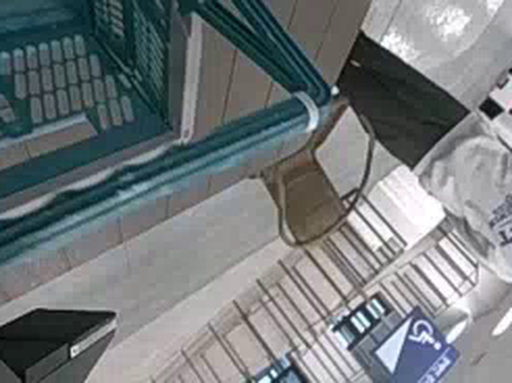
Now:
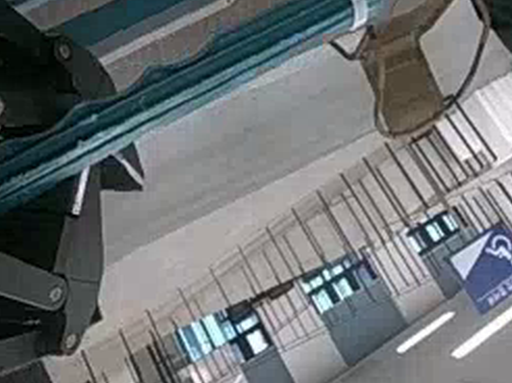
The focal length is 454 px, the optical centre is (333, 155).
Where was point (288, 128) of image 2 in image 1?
[197, 242]
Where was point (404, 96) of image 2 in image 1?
[306, 206]
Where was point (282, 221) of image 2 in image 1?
[198, 340]
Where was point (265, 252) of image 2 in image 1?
[182, 378]
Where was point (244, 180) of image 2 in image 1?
[154, 302]
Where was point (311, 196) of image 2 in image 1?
[227, 308]
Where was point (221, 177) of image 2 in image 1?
[128, 304]
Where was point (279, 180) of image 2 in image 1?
[193, 296]
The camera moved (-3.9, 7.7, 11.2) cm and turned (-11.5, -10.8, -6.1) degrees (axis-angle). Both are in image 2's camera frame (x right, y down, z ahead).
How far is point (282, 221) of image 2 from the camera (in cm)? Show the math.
Same point in image 1: (198, 340)
Lens distortion: small
With the camera's turn undone = (198, 340) rotated by (11.5, 10.8, 6.1) degrees = (280, 226)
Parallax in y = 226 − 221 = 5 px, too small to triangulate
Depth ≈ 444.6 cm
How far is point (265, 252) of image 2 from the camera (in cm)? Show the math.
Same point in image 1: (182, 378)
Lens distortion: small
With the camera's turn undone = (182, 378) rotated by (11.5, 10.8, 6.1) degrees = (264, 256)
Parallax in y = 256 − 252 = 4 px, too small to triangulate
Depth ≈ 434.1 cm
